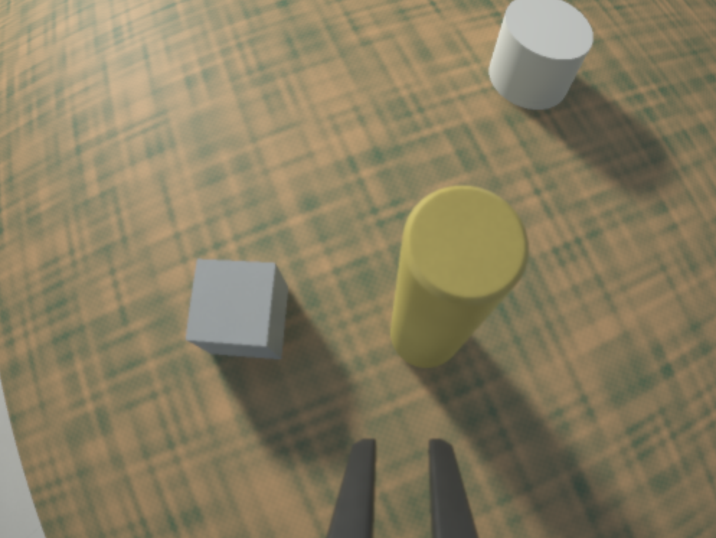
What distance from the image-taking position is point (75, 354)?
15.6cm

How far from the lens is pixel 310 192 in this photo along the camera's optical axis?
0.170 metres

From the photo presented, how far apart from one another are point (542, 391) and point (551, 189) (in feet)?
0.221

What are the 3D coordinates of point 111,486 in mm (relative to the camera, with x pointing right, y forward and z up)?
(-77, 142, -65)

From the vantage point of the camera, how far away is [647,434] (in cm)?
14.2

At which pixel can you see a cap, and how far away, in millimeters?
(539, 51), 152 millimeters

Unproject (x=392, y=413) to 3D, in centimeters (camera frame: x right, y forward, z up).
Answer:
(1.0, 14.8, -4.1)

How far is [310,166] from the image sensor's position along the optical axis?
173 mm

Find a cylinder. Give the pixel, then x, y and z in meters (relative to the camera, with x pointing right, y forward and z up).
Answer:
[454,271], at (0.015, 0.082, 0.000)

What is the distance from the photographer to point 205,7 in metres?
0.199

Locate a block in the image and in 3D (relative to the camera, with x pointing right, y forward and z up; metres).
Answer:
[238, 309], at (-0.031, 0.136, -0.010)

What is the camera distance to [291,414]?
148 mm

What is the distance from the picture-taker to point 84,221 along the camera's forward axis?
0.558ft

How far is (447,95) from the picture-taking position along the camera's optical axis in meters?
0.181

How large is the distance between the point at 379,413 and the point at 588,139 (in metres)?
0.120
